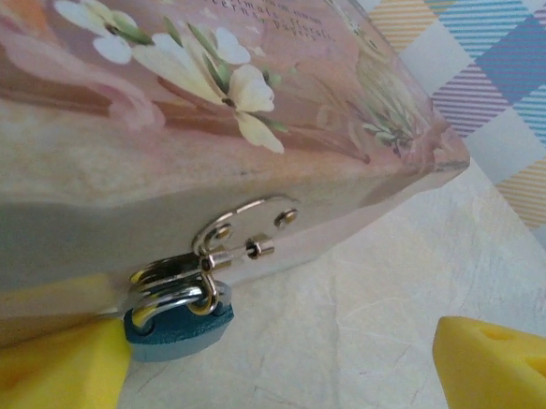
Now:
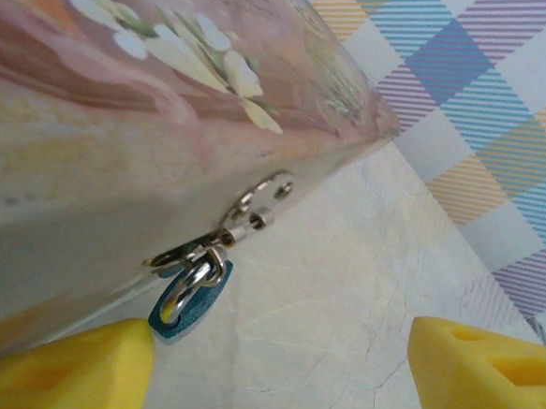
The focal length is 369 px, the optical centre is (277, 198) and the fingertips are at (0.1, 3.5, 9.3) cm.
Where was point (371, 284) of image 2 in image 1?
[446, 286]
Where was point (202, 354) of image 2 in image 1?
[313, 338]
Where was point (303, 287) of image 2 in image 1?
[387, 286]
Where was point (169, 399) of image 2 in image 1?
[292, 373]
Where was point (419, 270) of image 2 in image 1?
[491, 273]
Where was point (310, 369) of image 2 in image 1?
[397, 358]
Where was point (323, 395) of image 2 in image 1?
[409, 381]
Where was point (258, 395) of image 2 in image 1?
[357, 376]
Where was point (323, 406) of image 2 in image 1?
[410, 391]
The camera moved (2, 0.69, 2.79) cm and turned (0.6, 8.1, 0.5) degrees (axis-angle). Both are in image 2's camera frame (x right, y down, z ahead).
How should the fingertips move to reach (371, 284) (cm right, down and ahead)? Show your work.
In image 1: (446, 286)
Lens distortion: small, but the point shifts too little to triangulate reliably
Depth ≈ 24.8 cm
Right of the camera = (x − centre x) × depth ÷ focal length = (371 − 277) × 24.8 ÷ 369 = 6.3 cm
Down from the camera = (y − centre y) × depth ÷ focal length = (284 − 198) × 24.8 ÷ 369 = 5.8 cm
Offset = (right, down, depth) − fingertips = (6.3, 5.8, 24.8) − (0.1, 3.5, 9.3) = (6.2, 2.3, 15.5) cm
If I closed now, would that point be between the fingertips? no
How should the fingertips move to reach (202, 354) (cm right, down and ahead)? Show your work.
In image 1: (313, 338)
Lens distortion: small
With the camera's turn undone = (313, 338) rotated by (-0.6, -8.1, -0.5) degrees = (262, 342)
Disparity in x = 262 − 202 = 60 px
Pixels from centre = 262 − 277 = -15 px
Depth = (focal length × move right − pixels from centre × move ahead) ÷ disparity = (369 × 2 − (-15) × 2.79) ÷ 60 = (738 − (-41.85)) ÷ 60 = 779.85 ÷ 60 = 13.0 cm
Right of the camera = (x − centre x) × depth ÷ focal length = (202 − 277) × 13.0 ÷ 369 = -2.6 cm
Down from the camera = (y − centre y) × depth ÷ focal length = (354 − 198) × 13.0 ÷ 369 = 5.5 cm
Offset = (right, down, depth) − fingertips = (-2.6, 5.5, 13.0) − (0.1, 3.5, 9.3) = (-2.7, 2.0, 3.7) cm
If I closed now, would that point be between the fingertips? no
